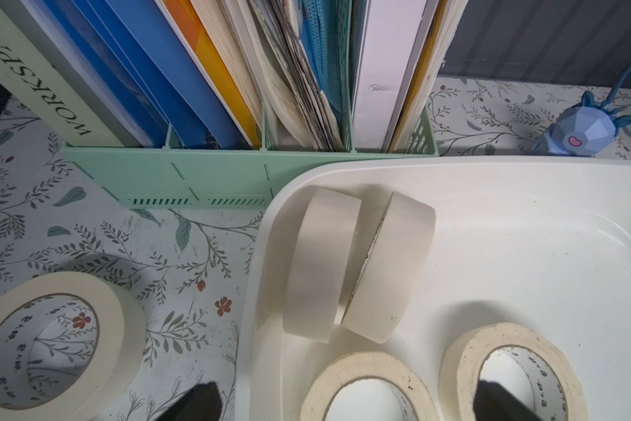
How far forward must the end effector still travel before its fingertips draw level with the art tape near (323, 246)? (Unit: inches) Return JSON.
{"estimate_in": 3.9}
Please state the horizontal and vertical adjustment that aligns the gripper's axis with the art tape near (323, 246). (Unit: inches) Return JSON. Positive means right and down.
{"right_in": -0.5, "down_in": -0.1}
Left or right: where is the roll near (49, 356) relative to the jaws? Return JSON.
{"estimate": "left"}
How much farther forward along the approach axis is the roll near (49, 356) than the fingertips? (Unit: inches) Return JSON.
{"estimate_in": 4.4}
